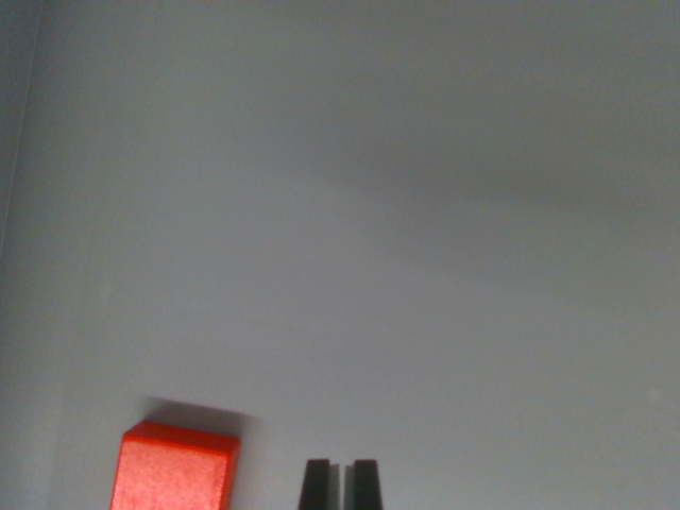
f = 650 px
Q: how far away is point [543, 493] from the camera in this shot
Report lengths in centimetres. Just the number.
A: 27.6
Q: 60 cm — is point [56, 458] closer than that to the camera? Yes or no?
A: Yes
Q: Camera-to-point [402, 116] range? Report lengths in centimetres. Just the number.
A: 27.4
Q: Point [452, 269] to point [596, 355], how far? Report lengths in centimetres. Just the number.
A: 7.0
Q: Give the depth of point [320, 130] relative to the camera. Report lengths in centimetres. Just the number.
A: 27.6
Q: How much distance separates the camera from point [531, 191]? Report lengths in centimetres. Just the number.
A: 27.3
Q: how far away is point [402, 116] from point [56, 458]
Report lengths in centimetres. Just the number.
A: 21.0
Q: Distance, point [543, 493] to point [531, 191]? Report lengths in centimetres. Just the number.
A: 12.7
